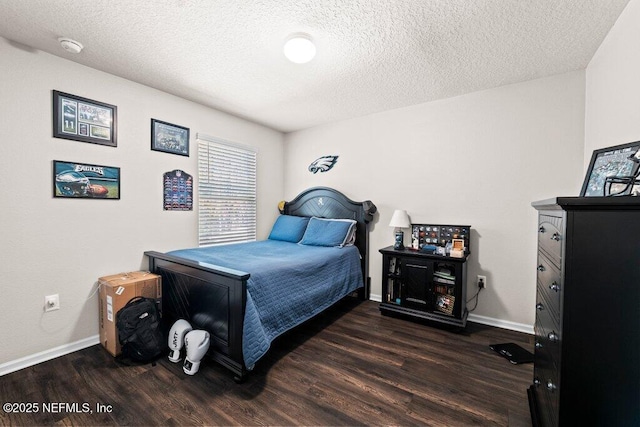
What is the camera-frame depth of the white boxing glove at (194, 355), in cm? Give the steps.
Opposite edges: (196, 329), (193, 375)
Real span across the view ≈ 32.9 cm
Span in pixels = √((196 - 193)² + (375 - 329)²) = 46 px
Focal length ≈ 260 px
Distance from the camera = focal length · real span / span in pixels = 260 · 32.9 / 46 = 186.0 cm
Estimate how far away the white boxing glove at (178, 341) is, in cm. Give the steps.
Opposite edges: (185, 319), (169, 360)
Real span across the view ≈ 33.6 cm
Span in pixels = √((185 - 169)² + (360 - 319)²) = 44 px
Distance from the camera = focal length · real span / span in pixels = 260 · 33.6 / 44 = 198.5 cm
